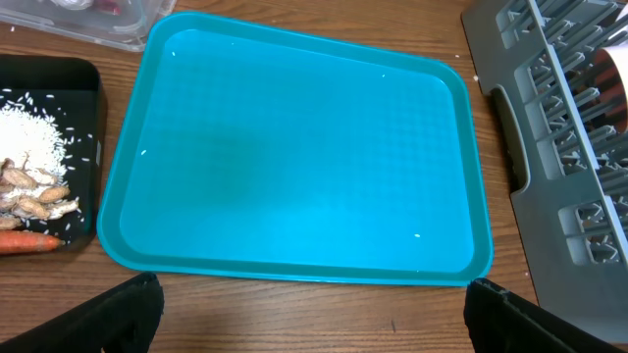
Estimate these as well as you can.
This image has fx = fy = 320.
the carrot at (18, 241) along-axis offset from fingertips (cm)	13.3
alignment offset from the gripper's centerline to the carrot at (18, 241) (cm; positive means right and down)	(-23.7, 8.5)
